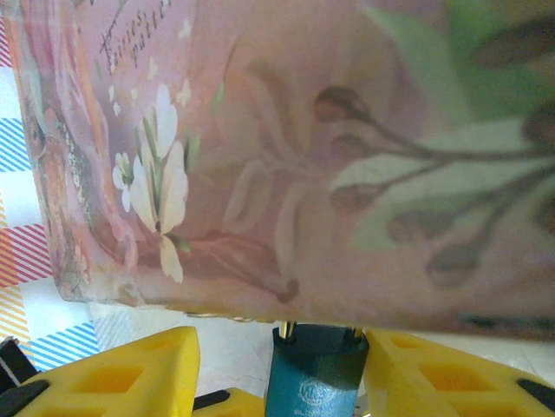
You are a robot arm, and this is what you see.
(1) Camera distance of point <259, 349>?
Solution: 19.5 centimetres
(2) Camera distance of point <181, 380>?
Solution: 7.0 centimetres
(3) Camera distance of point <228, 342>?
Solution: 22.0 centimetres
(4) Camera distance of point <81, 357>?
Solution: 54.8 centimetres
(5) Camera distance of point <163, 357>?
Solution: 7.1 centimetres
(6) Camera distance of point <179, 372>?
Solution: 6.9 centimetres
